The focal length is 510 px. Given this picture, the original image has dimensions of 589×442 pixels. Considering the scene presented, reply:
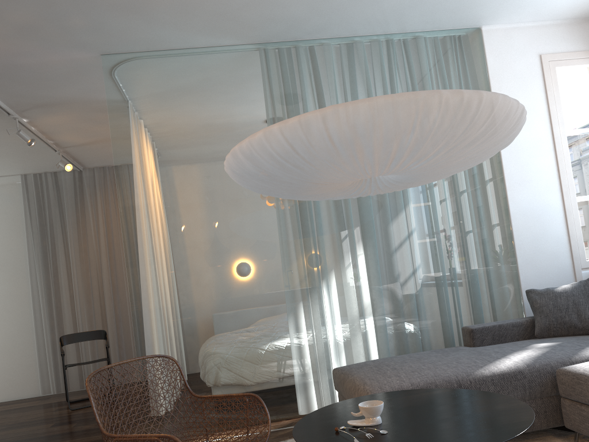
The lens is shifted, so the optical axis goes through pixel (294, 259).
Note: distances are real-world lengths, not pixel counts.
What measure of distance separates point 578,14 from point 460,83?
1097 mm

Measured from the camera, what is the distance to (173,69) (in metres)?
3.65

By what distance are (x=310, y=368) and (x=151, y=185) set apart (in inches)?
67.6

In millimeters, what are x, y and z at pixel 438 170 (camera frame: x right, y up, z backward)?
(684, 422, -2423)

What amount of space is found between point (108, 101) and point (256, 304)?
1772 mm

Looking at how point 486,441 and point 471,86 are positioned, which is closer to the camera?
point 486,441

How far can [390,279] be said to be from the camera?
147 inches

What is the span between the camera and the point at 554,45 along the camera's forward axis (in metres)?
4.02

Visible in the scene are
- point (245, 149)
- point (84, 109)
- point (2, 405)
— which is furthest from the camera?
point (2, 405)

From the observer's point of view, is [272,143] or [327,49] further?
[327,49]

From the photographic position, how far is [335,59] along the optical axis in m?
3.80

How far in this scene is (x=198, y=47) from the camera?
3681 millimetres

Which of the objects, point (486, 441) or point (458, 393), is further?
point (458, 393)

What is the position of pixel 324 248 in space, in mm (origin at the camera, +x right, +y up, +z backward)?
(220, 75, -3702)

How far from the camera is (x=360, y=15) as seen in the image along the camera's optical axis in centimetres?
353

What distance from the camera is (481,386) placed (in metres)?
2.58

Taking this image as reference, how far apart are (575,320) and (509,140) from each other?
151cm

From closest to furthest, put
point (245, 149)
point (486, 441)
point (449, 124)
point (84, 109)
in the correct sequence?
point (486, 441), point (449, 124), point (245, 149), point (84, 109)

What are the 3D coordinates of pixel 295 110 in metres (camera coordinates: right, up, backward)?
(0.01, 1.10, -3.74)

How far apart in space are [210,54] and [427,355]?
2.59m

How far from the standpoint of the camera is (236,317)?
3596 mm

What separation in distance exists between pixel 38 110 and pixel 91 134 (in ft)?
2.65

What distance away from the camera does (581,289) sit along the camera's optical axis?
133 inches
